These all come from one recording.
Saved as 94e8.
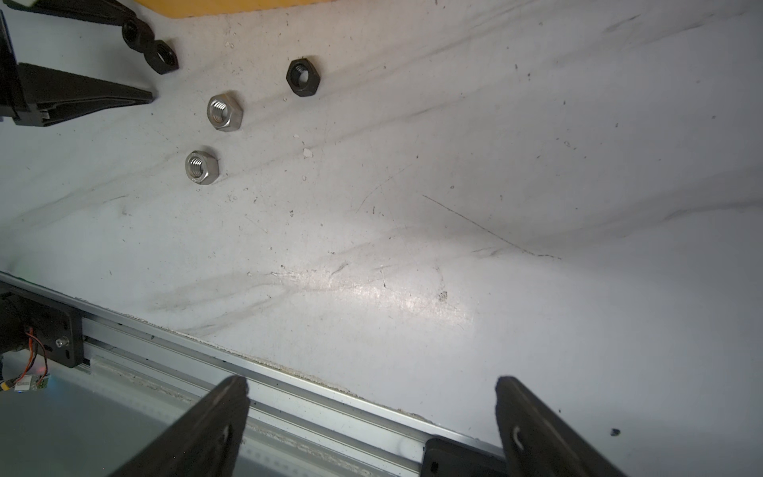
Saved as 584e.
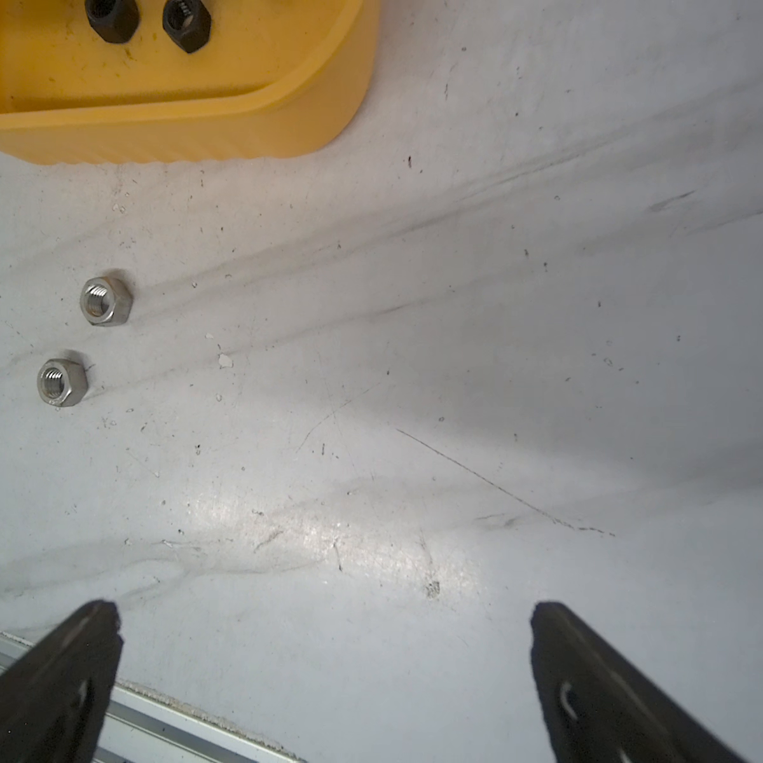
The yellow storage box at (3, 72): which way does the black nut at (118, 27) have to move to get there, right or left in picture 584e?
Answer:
Left
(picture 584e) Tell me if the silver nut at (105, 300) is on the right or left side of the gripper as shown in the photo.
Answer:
Left
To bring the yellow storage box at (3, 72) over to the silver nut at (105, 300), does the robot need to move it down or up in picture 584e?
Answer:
Down
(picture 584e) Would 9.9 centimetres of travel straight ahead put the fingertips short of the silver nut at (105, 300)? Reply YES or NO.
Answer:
YES
